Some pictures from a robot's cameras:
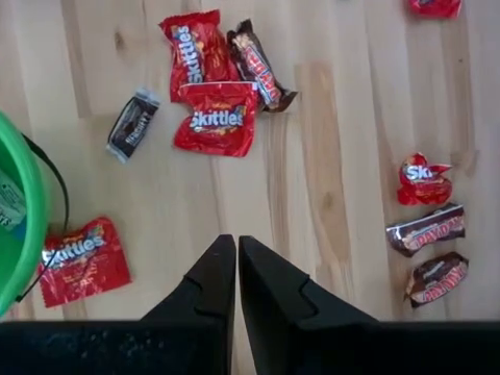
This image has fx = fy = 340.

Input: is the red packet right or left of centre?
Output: Left.
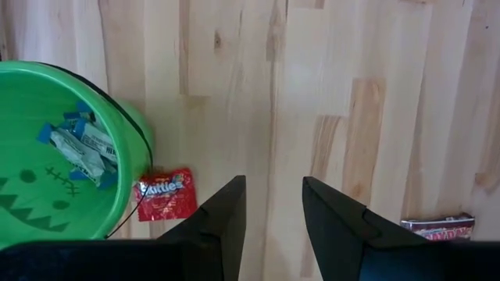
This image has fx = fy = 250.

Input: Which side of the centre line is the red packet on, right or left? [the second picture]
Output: Left.
